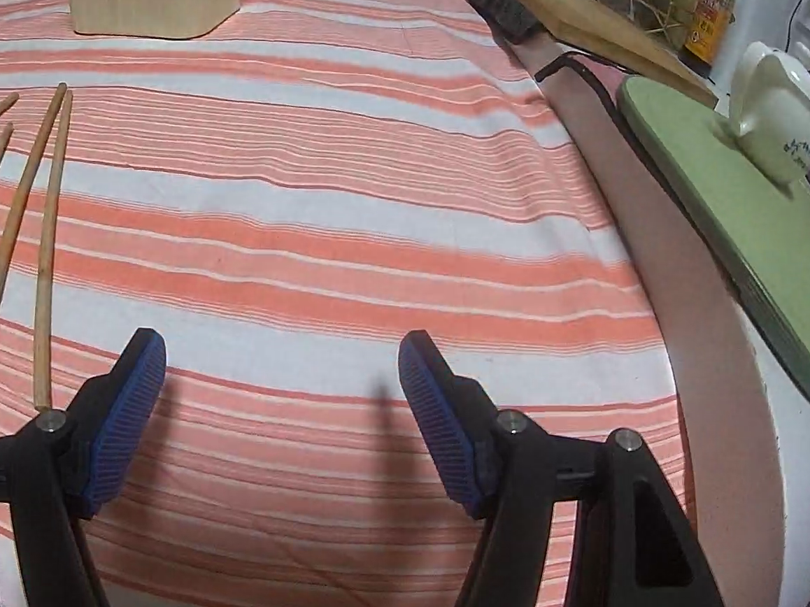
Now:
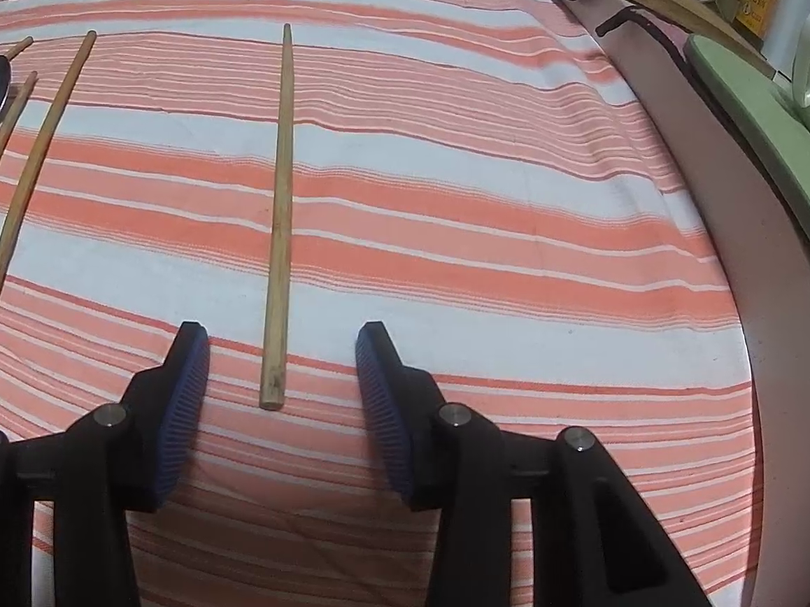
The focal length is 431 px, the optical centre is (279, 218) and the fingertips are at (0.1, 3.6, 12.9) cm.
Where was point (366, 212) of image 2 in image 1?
[310, 262]
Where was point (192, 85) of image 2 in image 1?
[155, 142]
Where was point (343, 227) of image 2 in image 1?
[289, 276]
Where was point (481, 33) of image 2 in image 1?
[425, 84]
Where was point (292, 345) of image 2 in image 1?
[247, 376]
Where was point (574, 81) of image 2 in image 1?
[509, 128]
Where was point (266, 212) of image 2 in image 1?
[223, 262]
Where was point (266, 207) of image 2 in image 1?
[223, 257]
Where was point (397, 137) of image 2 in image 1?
[340, 192]
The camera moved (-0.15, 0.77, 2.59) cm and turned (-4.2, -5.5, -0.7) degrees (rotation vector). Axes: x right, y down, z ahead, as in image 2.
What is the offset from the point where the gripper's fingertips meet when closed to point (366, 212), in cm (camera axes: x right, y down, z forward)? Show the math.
Same point in image 1: (310, 262)
Lens distortion: small
With the camera's turn undone = (310, 262) rotated by (4.2, 5.5, 0.7) degrees = (351, 231)
Shift in y = 231 - 212 = 19 px
Pixels from centre = 231 - 218 = 13 px
Depth = (focal length * move down - pixels from centre * move ahead) / shift = (431 * 0.77 - 13 * 2.59) / 19 = (331.87 - 33.67) / 19 = 298.2 / 19 = 15.7 cm
Right of the camera = (x - centre x) * depth / focal length = (366 - 279) * 15.7 / 431 = 3.2 cm
Down from the camera = (y - centre y) * depth / focal length = (212 - 218) * 15.7 / 431 = -0.2 cm
From the fingertips = (right, down, depth) - fingertips = (3.2, -0.2, 15.7) - (0.1, 3.6, 12.9) = (3.1, -3.8, 2.8) cm
Between the fingers? no
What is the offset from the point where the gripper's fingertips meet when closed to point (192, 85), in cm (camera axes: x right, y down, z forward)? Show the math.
Same point in image 1: (155, 142)
Lens distortion: too large to triangulate
Depth by eye ≈ 21.8 cm
Right of the camera ≈ -4.7 cm
Down from the camera ≈ -7.1 cm
From the fingertips = (right, down, depth) - fingertips = (-4.7, -7.1, 21.8) - (0.1, 3.6, 12.9) = (-4.8, -10.7, 8.9) cm
Between the fingers? no
